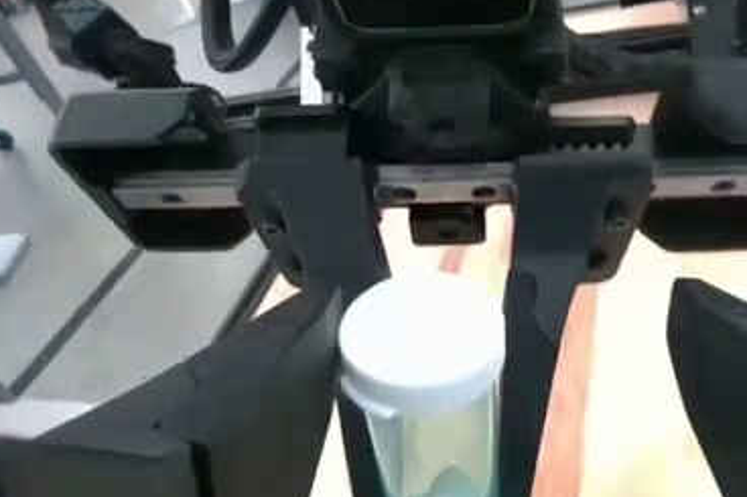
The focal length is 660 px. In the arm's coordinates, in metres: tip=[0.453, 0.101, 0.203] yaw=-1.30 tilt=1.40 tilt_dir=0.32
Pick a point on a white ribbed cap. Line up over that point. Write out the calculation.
White ribbed cap: at (423, 341)
Spot straight below the gripper: (510, 306)
Gap right in the picture ≈ -0.013 m
Gap up in the picture ≈ -0.010 m
Picture right, in the arm's axes = (cos(yaw), sin(yaw)) = (cos(-1.30), sin(-1.30)) = (0.267, -0.964)
Picture up, in the arm's axes = (-sin(yaw), cos(yaw)) = (0.964, 0.267)
Move = gap right × picture right + gap up × picture up = -0.013 × (0.267, -0.964) + (-0.010) × (0.964, 0.267) = (-0.013, 0.010) m
Goal = tip + move = (0.453, 0.101) + (-0.013, 0.010) = (0.440, 0.111) m
Length of the move = √((-0.013)² + 0.010²) = 0.016 m
Already lined up (within 0.02 m)? 0.016 < 0.02, so yes
